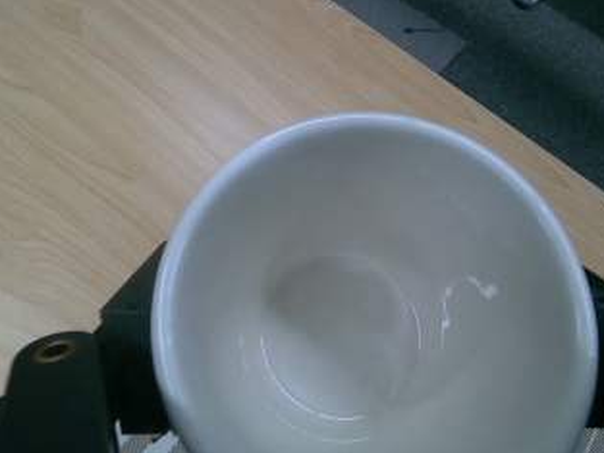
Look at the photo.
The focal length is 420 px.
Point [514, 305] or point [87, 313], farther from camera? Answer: point [87, 313]
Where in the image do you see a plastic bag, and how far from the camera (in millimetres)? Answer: can't see any plastic bag
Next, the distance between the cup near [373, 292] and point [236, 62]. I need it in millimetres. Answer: 302
